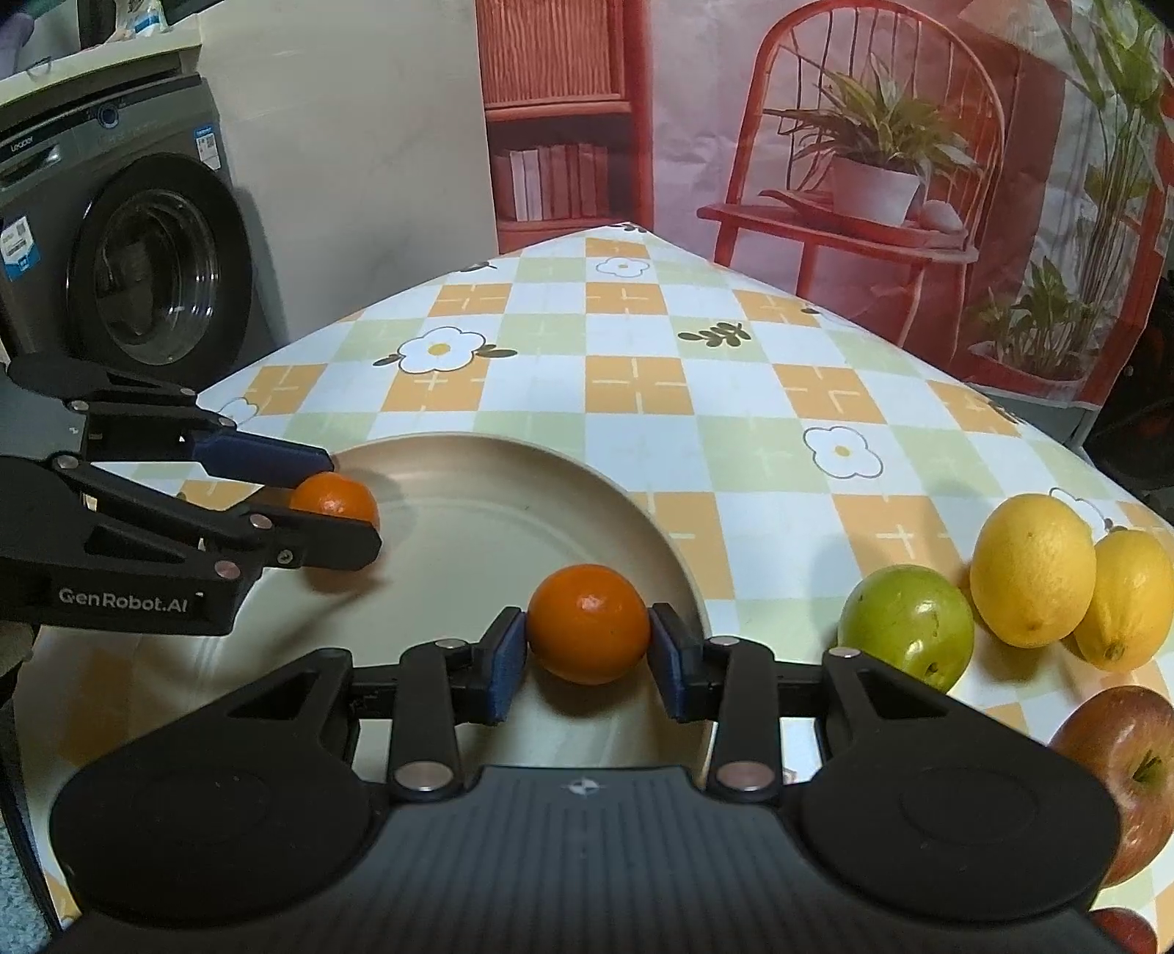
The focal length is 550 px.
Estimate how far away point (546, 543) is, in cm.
20.4
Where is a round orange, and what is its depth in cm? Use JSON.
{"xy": [587, 624], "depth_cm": 12.9}
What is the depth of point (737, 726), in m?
0.07
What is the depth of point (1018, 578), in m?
0.14
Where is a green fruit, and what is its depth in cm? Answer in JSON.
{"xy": [906, 627], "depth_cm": 13.8}
